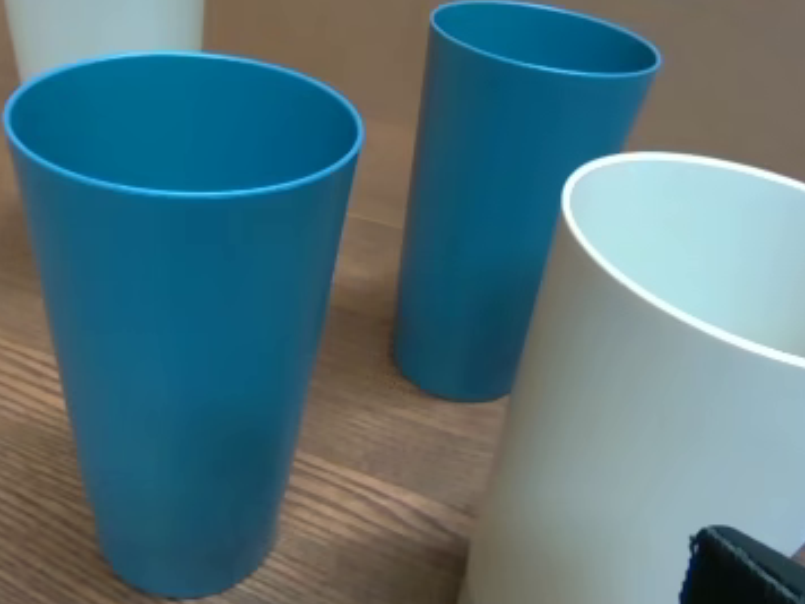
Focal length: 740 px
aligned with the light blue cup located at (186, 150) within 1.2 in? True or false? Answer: false
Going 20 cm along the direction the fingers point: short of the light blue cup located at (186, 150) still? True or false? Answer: false
